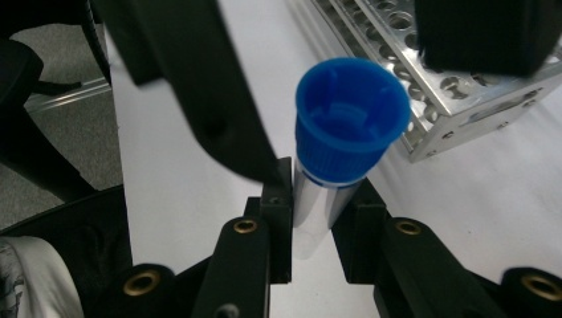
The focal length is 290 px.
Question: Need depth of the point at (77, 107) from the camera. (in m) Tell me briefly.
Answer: Depth: 1.164 m.

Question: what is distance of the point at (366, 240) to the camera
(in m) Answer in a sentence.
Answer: The depth is 0.074 m.

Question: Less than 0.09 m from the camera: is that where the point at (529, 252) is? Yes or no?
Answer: no

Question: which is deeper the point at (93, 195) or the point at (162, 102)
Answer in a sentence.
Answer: I'd go with the point at (93, 195).

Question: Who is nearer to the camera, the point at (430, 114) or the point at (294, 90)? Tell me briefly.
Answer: Looks like the point at (430, 114).

